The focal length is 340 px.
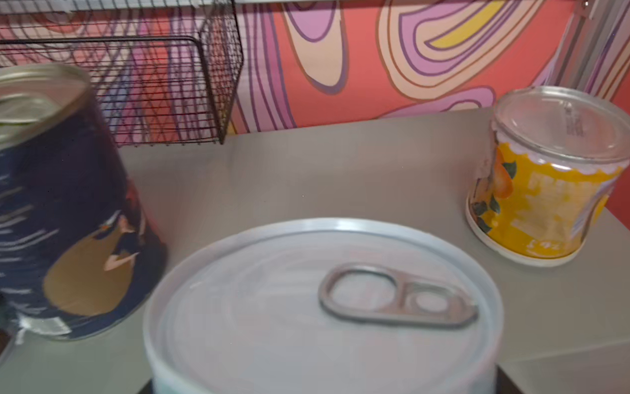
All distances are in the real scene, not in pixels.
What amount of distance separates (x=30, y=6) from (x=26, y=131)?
32.7cm

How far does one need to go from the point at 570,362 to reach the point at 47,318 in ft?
0.83

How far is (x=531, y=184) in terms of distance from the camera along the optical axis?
0.16 meters

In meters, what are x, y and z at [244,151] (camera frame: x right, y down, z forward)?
(-0.060, -0.037, 0.289)

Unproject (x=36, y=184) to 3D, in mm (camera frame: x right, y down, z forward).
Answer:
(-104, -5, 131)

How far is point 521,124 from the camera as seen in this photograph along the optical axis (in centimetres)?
16.3

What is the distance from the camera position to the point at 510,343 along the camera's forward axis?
0.17m

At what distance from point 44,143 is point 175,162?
15.4 cm

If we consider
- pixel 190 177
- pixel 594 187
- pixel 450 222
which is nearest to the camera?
pixel 594 187

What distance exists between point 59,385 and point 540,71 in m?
0.56

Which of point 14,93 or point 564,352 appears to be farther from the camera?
point 564,352

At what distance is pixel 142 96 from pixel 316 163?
1.036ft

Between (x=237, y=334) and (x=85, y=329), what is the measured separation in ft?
0.50

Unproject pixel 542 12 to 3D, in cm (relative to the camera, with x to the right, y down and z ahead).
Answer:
(28.3, -21.5, 38.5)

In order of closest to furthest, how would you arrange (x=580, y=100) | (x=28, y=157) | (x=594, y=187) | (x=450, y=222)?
(x=28, y=157) < (x=594, y=187) < (x=580, y=100) < (x=450, y=222)

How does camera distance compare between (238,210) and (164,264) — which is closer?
(164,264)

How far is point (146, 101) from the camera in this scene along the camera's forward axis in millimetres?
463

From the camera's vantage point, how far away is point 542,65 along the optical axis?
0.43m

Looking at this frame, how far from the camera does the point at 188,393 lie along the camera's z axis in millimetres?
64

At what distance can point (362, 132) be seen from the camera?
0.30 metres

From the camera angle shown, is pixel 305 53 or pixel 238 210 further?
pixel 305 53

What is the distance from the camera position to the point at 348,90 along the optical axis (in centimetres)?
45.4

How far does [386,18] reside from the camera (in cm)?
39.3
